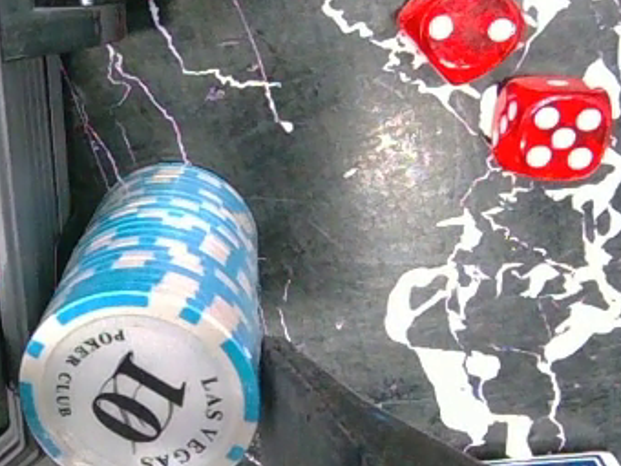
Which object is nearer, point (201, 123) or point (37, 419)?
point (37, 419)

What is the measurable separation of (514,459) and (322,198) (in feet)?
0.280

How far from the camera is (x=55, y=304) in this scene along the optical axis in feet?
0.408

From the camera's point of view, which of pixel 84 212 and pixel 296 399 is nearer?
pixel 296 399

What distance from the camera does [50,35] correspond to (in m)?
0.120

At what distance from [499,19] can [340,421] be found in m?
0.090

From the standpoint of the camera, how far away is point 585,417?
0.211 metres

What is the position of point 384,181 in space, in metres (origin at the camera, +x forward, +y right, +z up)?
(0.185, 0.015, 0.011)

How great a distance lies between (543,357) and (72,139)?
0.405ft

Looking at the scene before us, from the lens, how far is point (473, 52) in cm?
15.9

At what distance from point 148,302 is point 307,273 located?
0.076 meters

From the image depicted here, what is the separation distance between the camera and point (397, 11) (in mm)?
172

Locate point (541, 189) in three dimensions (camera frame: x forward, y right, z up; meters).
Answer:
(0.188, 0.049, 0.009)

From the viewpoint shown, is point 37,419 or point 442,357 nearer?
point 37,419

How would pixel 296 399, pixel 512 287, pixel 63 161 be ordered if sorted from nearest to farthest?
pixel 296 399, pixel 63 161, pixel 512 287

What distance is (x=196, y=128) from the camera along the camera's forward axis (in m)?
0.178

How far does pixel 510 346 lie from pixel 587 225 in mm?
33

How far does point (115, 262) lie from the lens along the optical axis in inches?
5.11

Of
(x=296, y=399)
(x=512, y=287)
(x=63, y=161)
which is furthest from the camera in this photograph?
(x=512, y=287)

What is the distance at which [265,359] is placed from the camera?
0.422 feet

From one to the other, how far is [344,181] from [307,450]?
3.71 inches

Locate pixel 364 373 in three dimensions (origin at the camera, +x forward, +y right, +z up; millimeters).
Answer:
(204, 12, -35)

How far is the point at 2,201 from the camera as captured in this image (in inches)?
4.95
